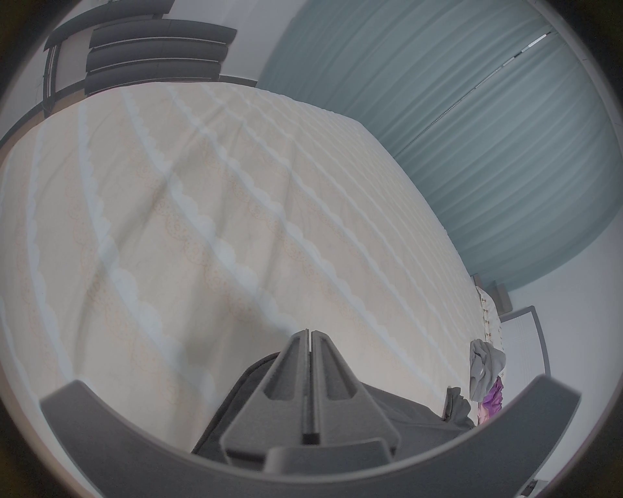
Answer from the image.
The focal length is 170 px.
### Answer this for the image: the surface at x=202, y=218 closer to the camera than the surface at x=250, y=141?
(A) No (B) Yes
(B) Yes

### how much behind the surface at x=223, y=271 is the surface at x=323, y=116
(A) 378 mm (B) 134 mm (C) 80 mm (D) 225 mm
(A) 378 mm

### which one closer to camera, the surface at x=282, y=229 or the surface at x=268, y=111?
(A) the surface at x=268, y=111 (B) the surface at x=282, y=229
(B) the surface at x=282, y=229

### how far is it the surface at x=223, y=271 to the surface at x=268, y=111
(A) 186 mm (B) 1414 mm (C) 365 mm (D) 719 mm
(C) 365 mm

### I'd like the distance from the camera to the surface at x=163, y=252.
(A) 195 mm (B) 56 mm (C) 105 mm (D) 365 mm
(C) 105 mm

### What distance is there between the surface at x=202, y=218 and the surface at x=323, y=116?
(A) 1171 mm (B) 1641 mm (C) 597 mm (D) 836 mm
(C) 597 mm

